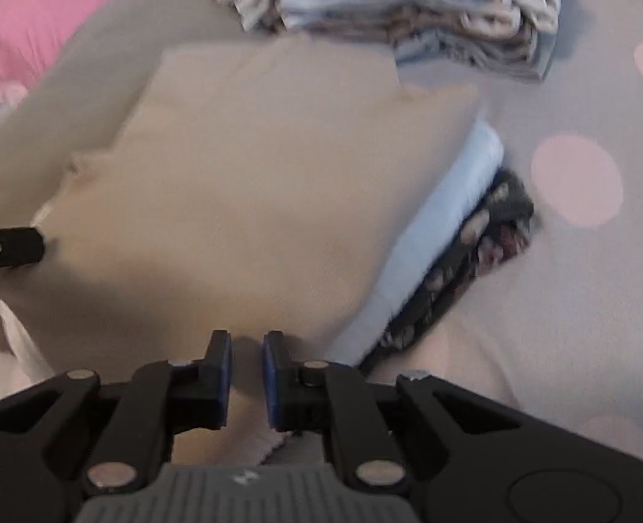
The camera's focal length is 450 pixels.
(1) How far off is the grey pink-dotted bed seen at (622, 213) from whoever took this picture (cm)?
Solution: 24.2 centimetres
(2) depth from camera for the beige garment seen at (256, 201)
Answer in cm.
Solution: 19.5 centimetres
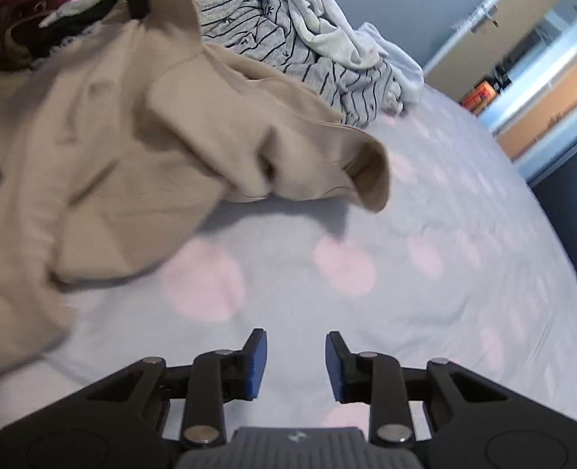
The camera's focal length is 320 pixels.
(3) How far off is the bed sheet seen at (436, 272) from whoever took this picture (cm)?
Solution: 40.7 centimetres
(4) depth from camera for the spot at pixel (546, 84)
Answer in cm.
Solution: 206.3 centimetres
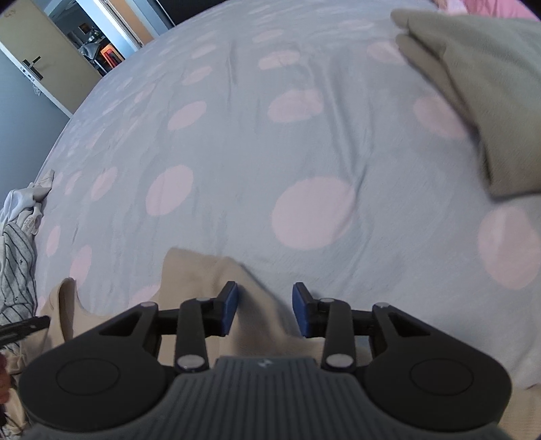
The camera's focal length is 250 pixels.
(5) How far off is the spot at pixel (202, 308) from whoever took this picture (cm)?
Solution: 9.5 centimetres
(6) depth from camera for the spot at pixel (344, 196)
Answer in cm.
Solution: 19.7 centimetres
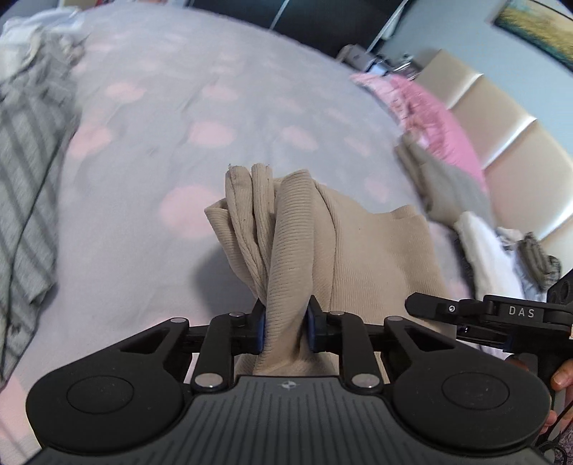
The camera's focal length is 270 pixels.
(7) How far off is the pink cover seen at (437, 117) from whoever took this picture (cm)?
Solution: 88.1 centimetres
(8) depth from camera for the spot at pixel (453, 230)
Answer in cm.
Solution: 58.7 centimetres
